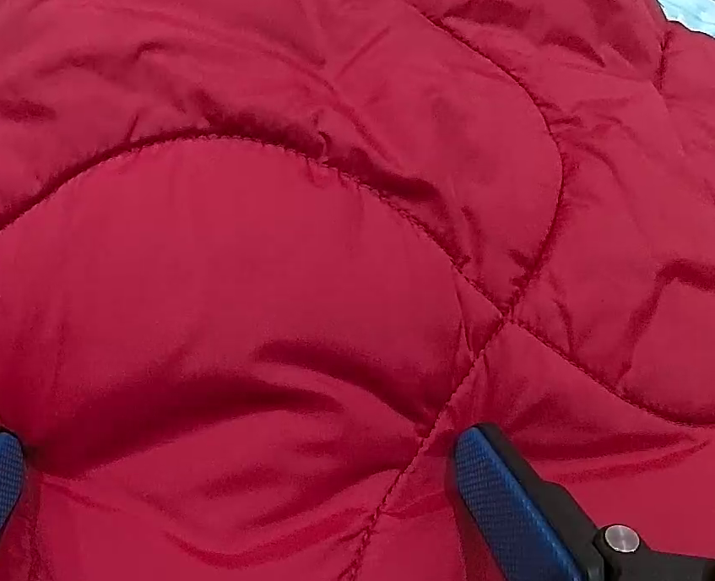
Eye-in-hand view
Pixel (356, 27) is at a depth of 14 cm.
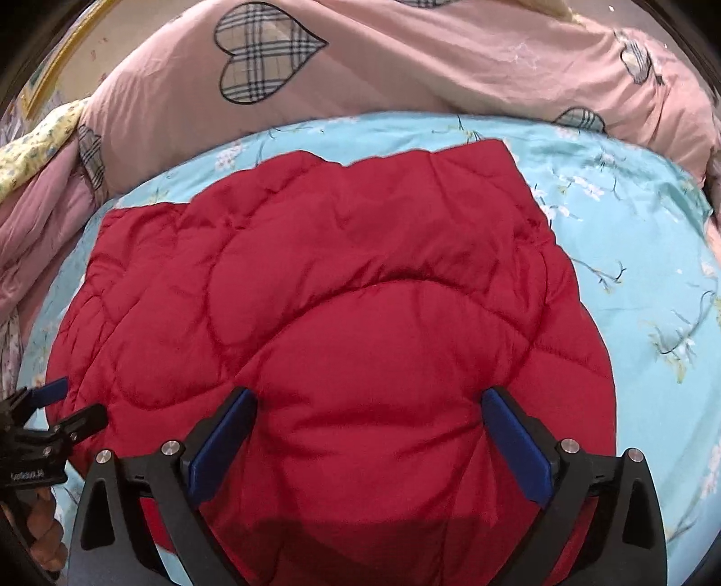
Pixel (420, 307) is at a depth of 11 cm.
